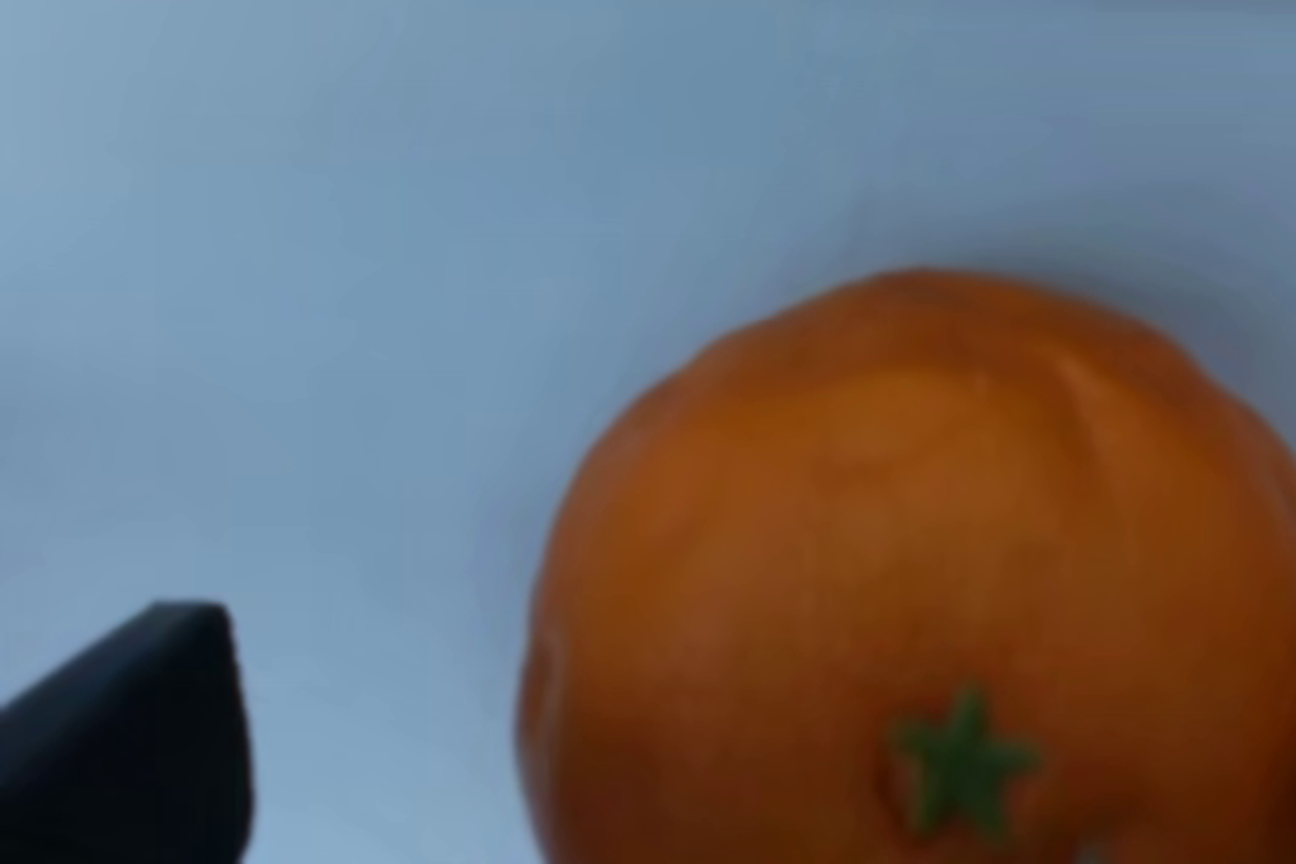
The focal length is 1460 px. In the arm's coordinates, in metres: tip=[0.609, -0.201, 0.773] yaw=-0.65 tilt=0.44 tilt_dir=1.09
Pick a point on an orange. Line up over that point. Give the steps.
Orange: at (950, 549)
Going straight down, the gripper lands at: (830, 665)
Gap right in the image: about 0.009 m
Gap up in the image: about 0.011 m
Image right, in the arm's axes = (cos(yaw), sin(yaw)) = (cos(-0.65), sin(-0.65)) = (0.796, -0.605)
Image up, in the arm's axes = (-sin(yaw), cos(yaw)) = (0.605, 0.796)
Move = gap right * image right + gap up * image up = 0.009 * (0.796, -0.605) + 0.011 * (0.605, 0.796) = (0.014, 0.003) m
New position = tip + move = (0.609, -0.201) + (0.014, 0.003) = (0.623, -0.198) m
Length of the move = sqrt(0.014^2 + 0.003^2) = 0.014 m
Lined up before the move (within 0.02 m)? 0.014 < 0.02, so yes
